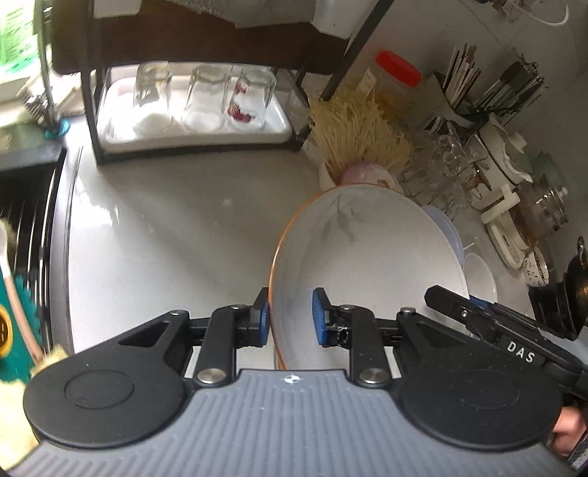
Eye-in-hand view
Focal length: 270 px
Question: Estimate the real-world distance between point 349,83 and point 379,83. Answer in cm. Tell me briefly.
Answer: Straight-line distance, point 349,83 to point 379,83: 7.6 cm.

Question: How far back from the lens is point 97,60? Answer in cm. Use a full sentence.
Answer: In this image, the depth of point 97,60 is roughly 21.3 cm.

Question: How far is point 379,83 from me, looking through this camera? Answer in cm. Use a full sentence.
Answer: The z-distance from the camera to point 379,83 is 42.7 cm.

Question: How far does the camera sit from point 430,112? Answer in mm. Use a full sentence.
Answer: Point 430,112 appears at a camera distance of 479 mm.

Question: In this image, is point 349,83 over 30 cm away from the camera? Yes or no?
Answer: Yes

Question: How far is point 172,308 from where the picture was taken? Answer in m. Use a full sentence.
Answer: Looking through the camera, point 172,308 is about 0.246 m away.

